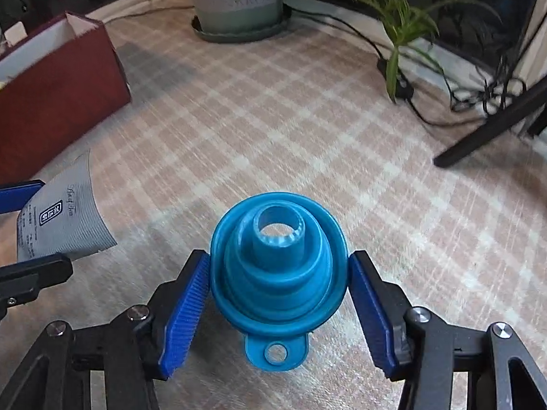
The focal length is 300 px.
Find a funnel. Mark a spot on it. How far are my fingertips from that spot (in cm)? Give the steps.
Where the fingertips would meet: pixel (280, 260), depth ~ 12.9 cm
Funnel: pixel (277, 285), depth ~ 9.8 cm
Forward = object depth - fingertip depth = 9.8 - 12.9 = -3.1 cm
Right of the fingertips ~ -0.1 cm
Down from the fingertips ~ 0.0 cm
Straight-line distance = sqrt(forward**2 + right**2 + down**2) = sqrt((-3.1)**2 + (-0.1)**2 + 0.0**2) = 3.1 cm
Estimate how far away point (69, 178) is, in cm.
13.0
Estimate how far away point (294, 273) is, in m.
0.10
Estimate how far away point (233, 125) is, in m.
0.26
